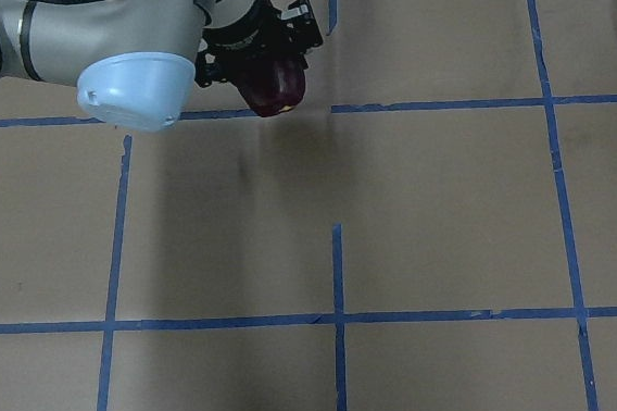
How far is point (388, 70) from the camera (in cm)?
89.9
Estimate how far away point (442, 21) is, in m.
0.927
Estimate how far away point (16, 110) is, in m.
0.907
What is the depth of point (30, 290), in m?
0.815
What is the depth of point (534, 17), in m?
0.919
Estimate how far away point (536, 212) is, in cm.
82.3
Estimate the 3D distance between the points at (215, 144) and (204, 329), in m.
0.208
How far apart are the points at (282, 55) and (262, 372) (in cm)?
32.3
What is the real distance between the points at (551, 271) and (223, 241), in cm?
35.1
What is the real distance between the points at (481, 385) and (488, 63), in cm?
36.5
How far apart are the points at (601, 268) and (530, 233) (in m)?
0.079
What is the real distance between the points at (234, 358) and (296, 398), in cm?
7.5
